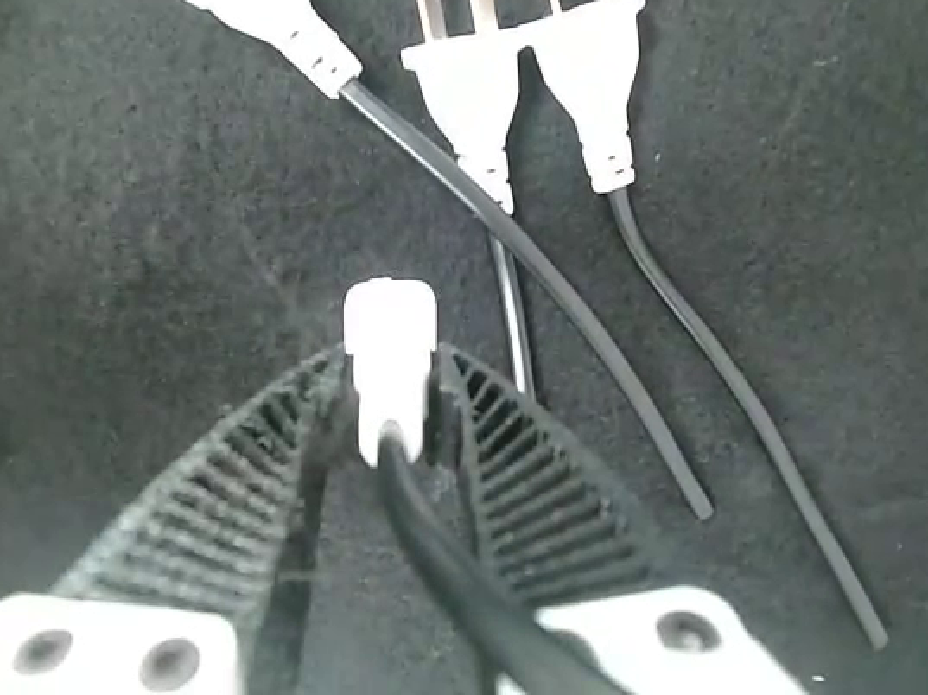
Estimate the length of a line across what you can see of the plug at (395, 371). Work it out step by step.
True size: about 1.3 cm
Edge pixels: (353, 371), (431, 371)
Size in the image = 431 - 353 = 78 px
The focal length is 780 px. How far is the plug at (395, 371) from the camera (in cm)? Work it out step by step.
Distance from the camera = focal length * true size / size in the image = 780 * 1.3 / 78 = 13.0 cm
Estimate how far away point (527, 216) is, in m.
0.173
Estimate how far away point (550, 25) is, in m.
0.159
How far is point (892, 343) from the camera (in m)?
0.173
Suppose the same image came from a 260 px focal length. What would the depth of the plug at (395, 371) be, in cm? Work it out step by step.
Distance from the camera = focal length * true size / size in the image = 260 * 1.3 / 78 = 4.3 cm
